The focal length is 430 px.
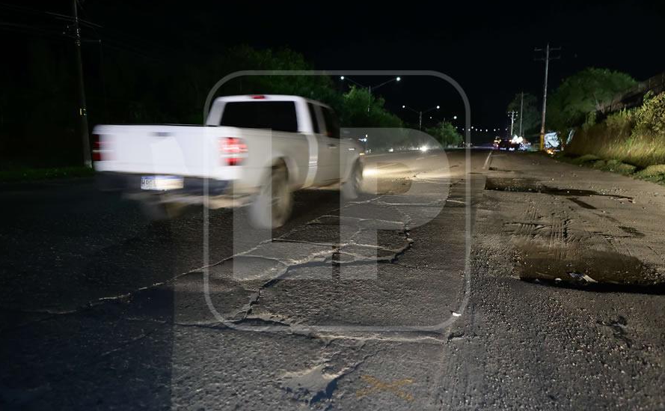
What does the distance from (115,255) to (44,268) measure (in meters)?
0.70

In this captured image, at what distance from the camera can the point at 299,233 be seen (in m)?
6.27

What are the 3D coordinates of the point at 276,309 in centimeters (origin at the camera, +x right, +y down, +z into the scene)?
(-46, 84, 353)

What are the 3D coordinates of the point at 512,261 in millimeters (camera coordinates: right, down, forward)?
(2071, 644, 4968)

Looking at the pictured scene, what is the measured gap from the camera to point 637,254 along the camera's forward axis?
527 cm

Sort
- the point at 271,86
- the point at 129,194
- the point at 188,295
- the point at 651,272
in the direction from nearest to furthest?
the point at 188,295 < the point at 651,272 < the point at 129,194 < the point at 271,86

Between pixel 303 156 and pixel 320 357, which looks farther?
pixel 303 156

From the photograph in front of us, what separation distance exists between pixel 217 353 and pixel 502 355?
187 cm

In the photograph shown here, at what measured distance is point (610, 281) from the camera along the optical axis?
14.2 ft

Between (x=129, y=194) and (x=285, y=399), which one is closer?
(x=285, y=399)

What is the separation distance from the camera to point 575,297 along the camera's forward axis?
12.7ft

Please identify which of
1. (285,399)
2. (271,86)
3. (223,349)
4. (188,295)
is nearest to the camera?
(285,399)

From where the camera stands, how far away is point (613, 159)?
21.1 meters

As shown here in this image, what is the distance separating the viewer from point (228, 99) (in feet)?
26.2

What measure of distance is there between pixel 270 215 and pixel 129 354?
3.89 metres

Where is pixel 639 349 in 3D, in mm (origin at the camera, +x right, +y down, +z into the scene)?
(2089, 976, 2926)

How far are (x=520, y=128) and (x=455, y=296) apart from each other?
8089cm

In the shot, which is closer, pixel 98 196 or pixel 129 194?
pixel 129 194

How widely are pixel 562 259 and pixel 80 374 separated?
4901 mm

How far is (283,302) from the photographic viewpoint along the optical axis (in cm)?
367

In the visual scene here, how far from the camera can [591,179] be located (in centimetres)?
1508

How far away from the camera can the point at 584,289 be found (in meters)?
4.08

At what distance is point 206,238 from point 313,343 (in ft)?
11.0
